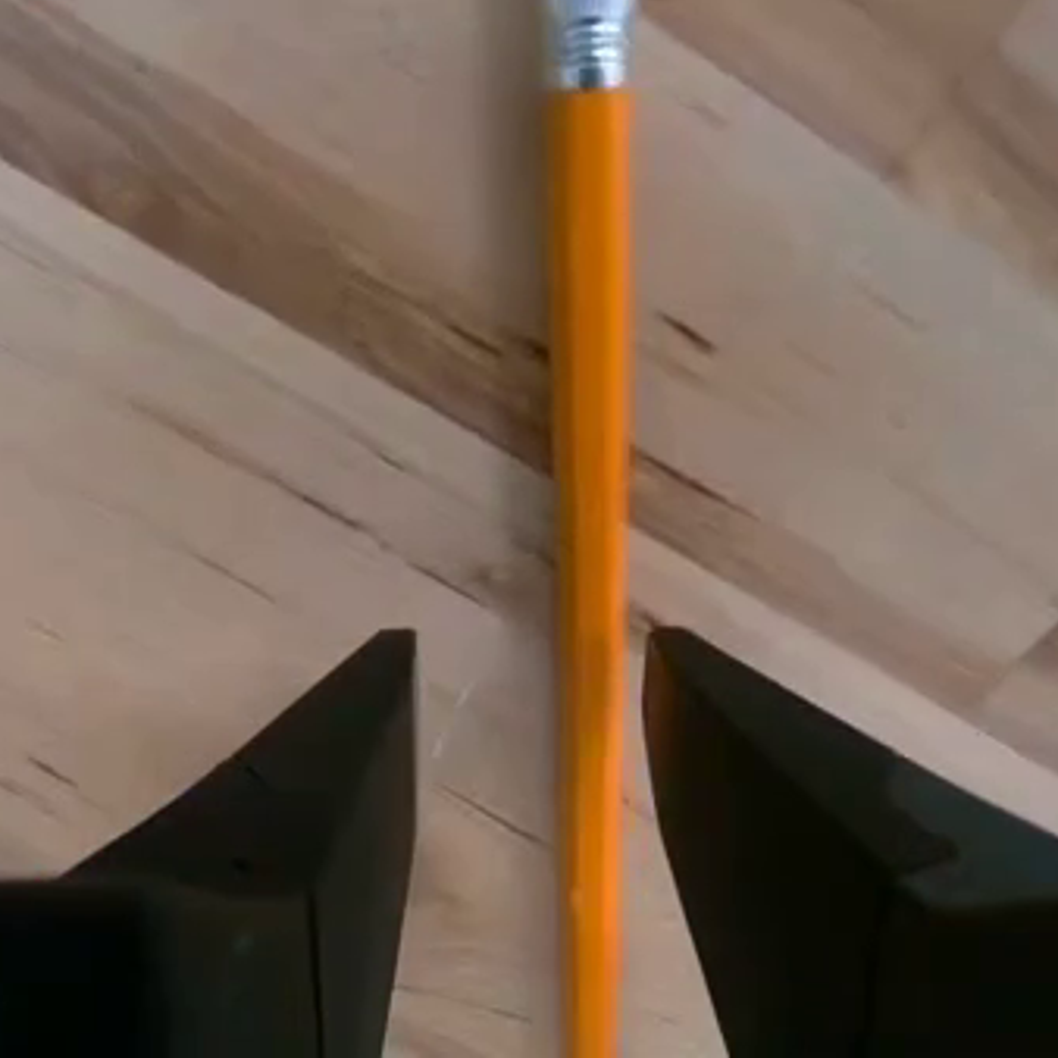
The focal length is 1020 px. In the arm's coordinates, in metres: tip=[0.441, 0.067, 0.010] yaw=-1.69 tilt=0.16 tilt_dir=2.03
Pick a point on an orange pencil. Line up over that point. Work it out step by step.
Orange pencil: at (590, 464)
Spot straight below the gripper: (549, 614)
Offset right in the picture ≈ 0.004 m
Offset up in the picture ≈ 0.020 m
Picture right, in the arm's axes = (cos(yaw), sin(yaw)) = (cos(-1.69), sin(-1.69)) = (-0.119, -0.993)
Picture up, in the arm's axes = (-sin(yaw), cos(yaw)) = (0.993, -0.119)
Move = offset right × picture right + offset up × picture up = 0.004 × (-0.119, -0.993) + 0.020 × (0.993, -0.119) = (0.019, -0.006) m
Goal = tip + move = (0.441, 0.067) + (0.019, -0.006) = (0.460, 0.061) m
Length of the move = √(0.019² + (-0.006)²) = 0.01992 m
Lined up already (within 0.02 m)? 0.01992 < 0.02, so yes
